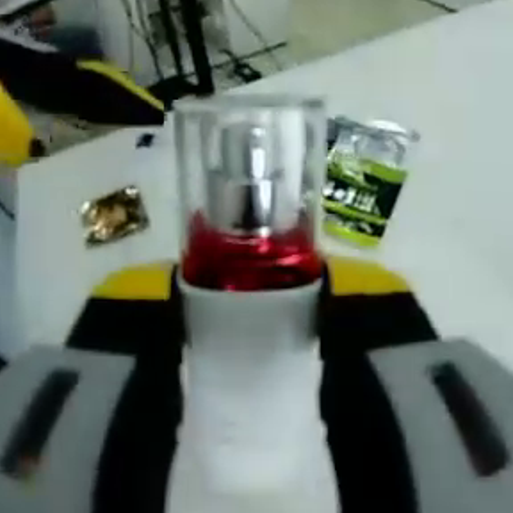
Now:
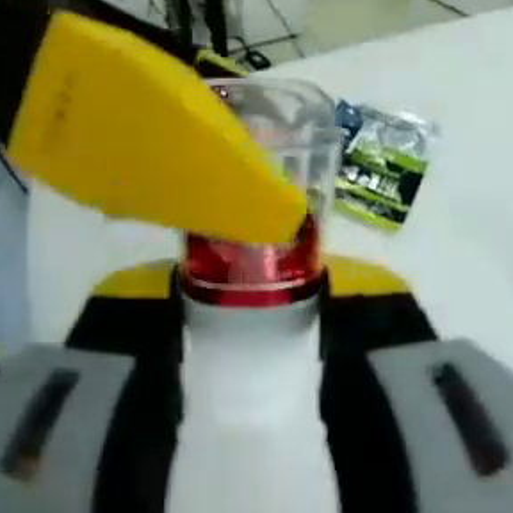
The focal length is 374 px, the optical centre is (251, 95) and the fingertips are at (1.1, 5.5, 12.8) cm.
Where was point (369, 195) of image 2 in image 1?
[345, 210]
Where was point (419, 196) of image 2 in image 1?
[397, 208]
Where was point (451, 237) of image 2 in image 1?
[435, 244]
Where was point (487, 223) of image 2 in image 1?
[471, 229]
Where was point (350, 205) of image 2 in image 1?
[326, 222]
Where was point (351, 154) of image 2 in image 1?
[328, 167]
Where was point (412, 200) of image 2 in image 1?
[390, 212]
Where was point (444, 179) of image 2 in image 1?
[425, 186]
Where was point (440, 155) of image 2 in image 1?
[420, 164]
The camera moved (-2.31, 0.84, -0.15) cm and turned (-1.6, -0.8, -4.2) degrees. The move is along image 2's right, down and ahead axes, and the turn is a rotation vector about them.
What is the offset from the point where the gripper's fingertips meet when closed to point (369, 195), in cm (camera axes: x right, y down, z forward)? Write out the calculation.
Match in image 1: (345, 210)
Lens distortion: too large to triangulate
Estimated depth ≈ 29.6 cm
Right of the camera ≈ 9.9 cm
Down from the camera ≈ 8.4 cm
Offset = (right, down, depth) - fingertips = (9.9, 8.4, 29.6) - (1.1, 5.5, 12.8) = (8.8, 2.9, 16.8) cm
Would the fingertips close on that exact spot? no
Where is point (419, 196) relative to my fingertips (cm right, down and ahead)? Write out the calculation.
Match in image 1: (397, 208)
Lens distortion: too large to triangulate
Estimated depth ≈ 29.1 cm
Right of the camera ≈ 14.5 cm
Down from the camera ≈ 8.7 cm
Offset = (right, down, depth) - fingertips = (14.5, 8.7, 29.1) - (1.1, 5.5, 12.8) = (13.4, 3.2, 16.3) cm
Would the fingertips close on that exact spot? no
